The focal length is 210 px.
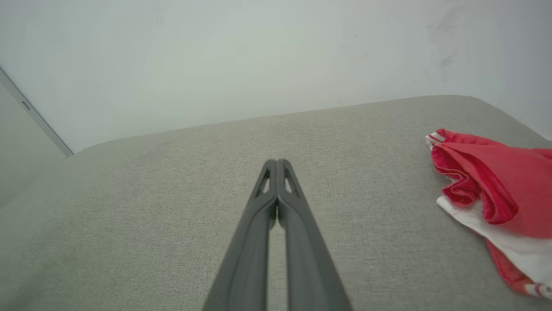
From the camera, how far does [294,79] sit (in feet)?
2.033

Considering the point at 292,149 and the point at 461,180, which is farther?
the point at 292,149

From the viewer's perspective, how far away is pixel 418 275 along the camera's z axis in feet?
0.611

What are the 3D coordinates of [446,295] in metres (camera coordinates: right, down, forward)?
(0.146, 0.121, 0.171)

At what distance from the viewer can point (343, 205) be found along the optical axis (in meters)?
0.254

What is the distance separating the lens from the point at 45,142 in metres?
0.871

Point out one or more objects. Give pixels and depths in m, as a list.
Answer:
- garment (496, 194): 0.179 m

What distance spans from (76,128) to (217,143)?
2.742ft

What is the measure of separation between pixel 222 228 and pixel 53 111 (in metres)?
1.056

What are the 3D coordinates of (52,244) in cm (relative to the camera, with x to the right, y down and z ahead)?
(-33.5, 13.8, 30.0)

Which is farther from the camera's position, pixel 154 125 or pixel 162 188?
pixel 154 125

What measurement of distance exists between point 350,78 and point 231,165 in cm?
43.9

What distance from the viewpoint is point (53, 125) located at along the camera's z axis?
882mm

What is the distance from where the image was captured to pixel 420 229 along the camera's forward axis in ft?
0.708

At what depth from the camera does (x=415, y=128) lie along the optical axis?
13.82 inches

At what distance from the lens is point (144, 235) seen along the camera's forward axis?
0.280m

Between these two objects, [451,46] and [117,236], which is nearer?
[117,236]

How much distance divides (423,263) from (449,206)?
0.072m
